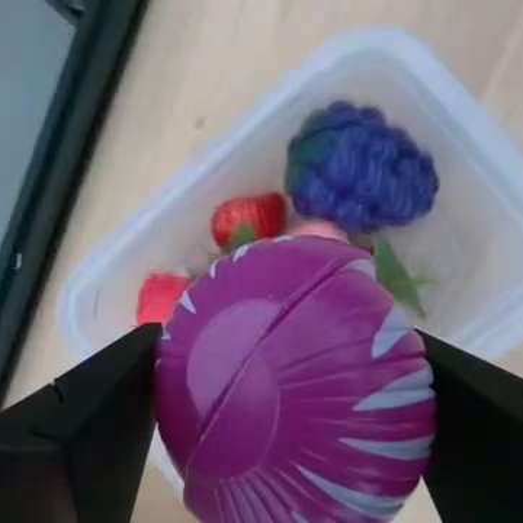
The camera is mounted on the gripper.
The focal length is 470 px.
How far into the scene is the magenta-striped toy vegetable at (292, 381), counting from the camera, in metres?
0.075m.

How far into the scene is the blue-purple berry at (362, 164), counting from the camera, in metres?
0.166m.

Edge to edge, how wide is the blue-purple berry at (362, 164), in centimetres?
5.8cm.

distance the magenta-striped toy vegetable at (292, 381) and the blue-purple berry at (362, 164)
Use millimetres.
111mm.

